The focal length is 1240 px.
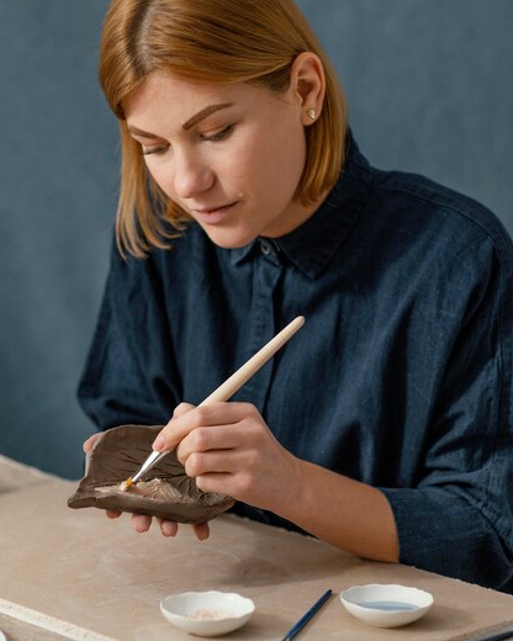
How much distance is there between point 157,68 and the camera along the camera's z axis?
1.39 meters

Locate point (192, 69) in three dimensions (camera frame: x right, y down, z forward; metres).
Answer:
(-0.07, -0.28, 1.37)

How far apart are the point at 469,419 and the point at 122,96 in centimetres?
56

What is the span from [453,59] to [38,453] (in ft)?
4.76

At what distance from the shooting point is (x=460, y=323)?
1.52 m

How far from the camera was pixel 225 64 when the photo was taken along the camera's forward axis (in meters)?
1.39

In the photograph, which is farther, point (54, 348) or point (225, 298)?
point (54, 348)

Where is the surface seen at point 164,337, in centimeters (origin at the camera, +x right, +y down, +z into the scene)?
(-13, 2, 180)

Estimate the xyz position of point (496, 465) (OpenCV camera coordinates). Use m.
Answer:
(0.28, 0.17, 1.46)

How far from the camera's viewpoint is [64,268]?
2.94 meters

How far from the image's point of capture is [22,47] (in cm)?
294

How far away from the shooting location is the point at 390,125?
7.92 feet

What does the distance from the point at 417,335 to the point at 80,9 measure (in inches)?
63.5

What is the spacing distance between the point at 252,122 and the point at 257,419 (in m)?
0.37

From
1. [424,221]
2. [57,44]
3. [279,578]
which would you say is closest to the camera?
[279,578]

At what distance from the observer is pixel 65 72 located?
290cm

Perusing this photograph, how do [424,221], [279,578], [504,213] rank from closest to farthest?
[279,578]
[424,221]
[504,213]

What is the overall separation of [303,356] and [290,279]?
107 millimetres

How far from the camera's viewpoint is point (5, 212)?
3019mm

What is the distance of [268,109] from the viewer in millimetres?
1450

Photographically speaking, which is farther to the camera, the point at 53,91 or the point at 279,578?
the point at 53,91

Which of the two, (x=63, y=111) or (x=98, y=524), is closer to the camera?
(x=98, y=524)

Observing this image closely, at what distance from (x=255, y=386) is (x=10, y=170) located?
5.04 ft
